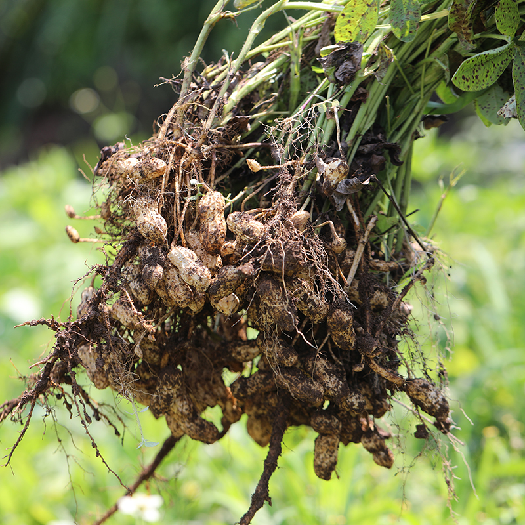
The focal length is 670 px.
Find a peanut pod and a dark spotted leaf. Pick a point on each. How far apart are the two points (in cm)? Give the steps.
Peanut pod: pixel (212, 222), depth ≈ 38.7 cm
Dark spotted leaf: pixel (483, 69), depth ≈ 39.6 cm
Gap across the image ≈ 18.3 cm
Depth gap = 39.6 - 38.7 = 0.9 cm
Distance = √(gap across the image² + depth gap²) = √(18.3² + 0.9²) = 18.3 cm
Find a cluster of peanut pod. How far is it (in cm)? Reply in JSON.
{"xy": [246, 308], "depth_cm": 41.2}
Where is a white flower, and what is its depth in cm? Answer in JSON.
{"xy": [142, 506], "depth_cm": 55.7}
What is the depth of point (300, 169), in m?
0.396
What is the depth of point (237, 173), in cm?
43.6
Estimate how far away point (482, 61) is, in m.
0.394
